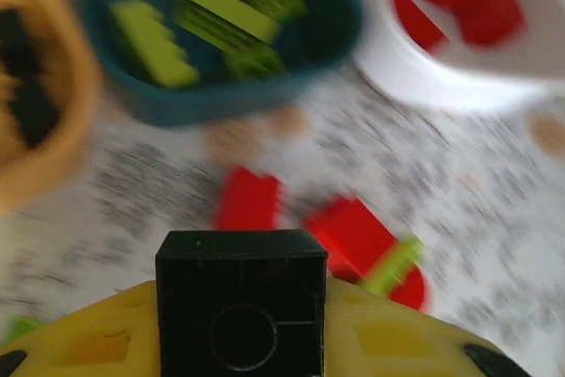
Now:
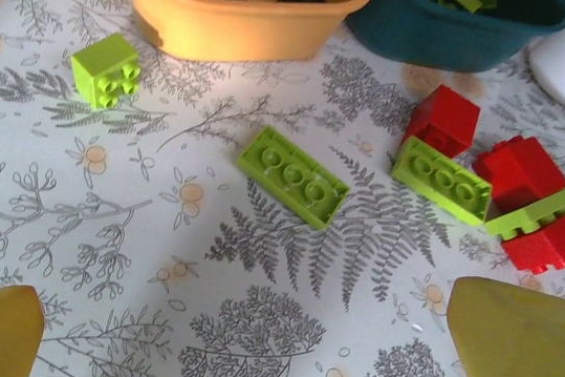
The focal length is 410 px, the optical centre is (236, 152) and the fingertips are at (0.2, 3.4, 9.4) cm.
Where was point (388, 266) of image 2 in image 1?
out of view
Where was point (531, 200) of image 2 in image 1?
[357, 279]
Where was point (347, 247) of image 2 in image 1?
out of view
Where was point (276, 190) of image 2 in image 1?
out of view
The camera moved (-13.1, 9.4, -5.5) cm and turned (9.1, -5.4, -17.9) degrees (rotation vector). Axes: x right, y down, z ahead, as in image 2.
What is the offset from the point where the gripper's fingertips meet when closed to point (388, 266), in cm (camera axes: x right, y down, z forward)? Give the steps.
In image 1: out of view, so can't triangulate
Depth by eye: about 24.2 cm
Right of the camera = (x - centre x) * depth / focal length = (388 - 236) * 24.2 / 410 = 9.0 cm
Down from the camera = (y - centre y) * depth / focal length = (266 - 152) * 24.2 / 410 = 6.7 cm
From the fingertips = (right, down, depth) - fingertips = (9.0, 6.7, 24.2) - (0.2, 3.4, 9.4) = (8.8, 3.3, 14.8) cm
Is that point where the fingertips would close? no
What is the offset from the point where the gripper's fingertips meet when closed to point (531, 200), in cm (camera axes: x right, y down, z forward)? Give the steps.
In image 1: (357, 279)
Lens distortion: small
Corrected for the turn = (357, 279) rotated by (-9.1, 5.4, 17.9) degrees = (349, 401)
Disparity in y = 401 - 200 = 201 px
Pixels from centre = 401 - 152 = 249 px
Depth = (focal length * move down - pixels from centre * move ahead) / disparity = (410 * 9.4 - 249 * (-5.5)) / 201 = (3854 - (-1369.5)) / 201 = 5223.5 / 201 = 26.0 cm
Right of the camera: about 19.0 cm
Down from the camera: about 3.0 cm
From the fingertips = (right, down, depth) - fingertips = (19.0, 3.0, 26.0) - (0.2, 3.4, 9.4) = (18.8, -0.4, 16.6) cm
Is that point where the fingertips would close? no
